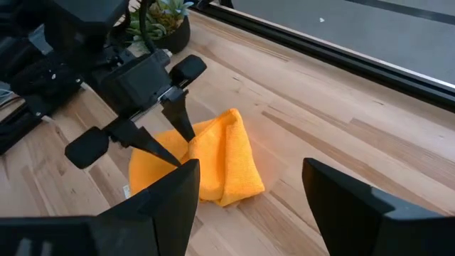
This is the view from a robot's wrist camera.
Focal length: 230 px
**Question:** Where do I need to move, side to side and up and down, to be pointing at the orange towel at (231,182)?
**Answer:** Left: 1.1 centimetres, down: 11.7 centimetres

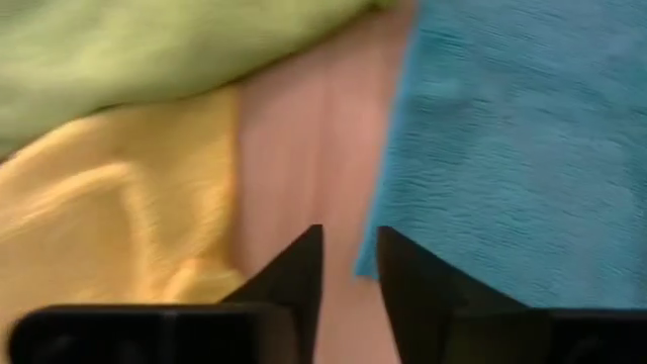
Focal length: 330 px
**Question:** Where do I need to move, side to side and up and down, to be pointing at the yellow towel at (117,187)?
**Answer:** Left: 10.6 centimetres, up: 0.3 centimetres

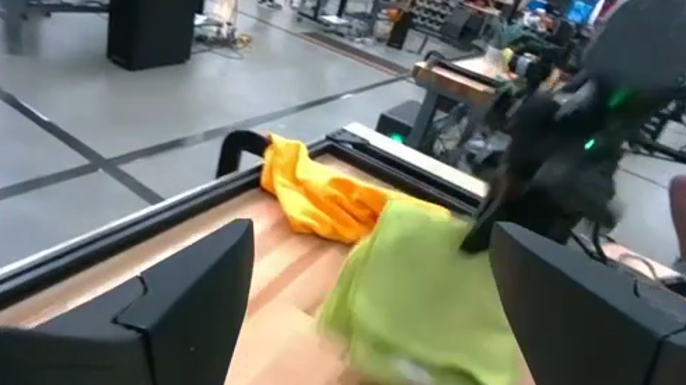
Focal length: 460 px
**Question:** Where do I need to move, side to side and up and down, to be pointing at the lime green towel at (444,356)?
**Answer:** Right: 6.7 centimetres, down: 19.5 centimetres

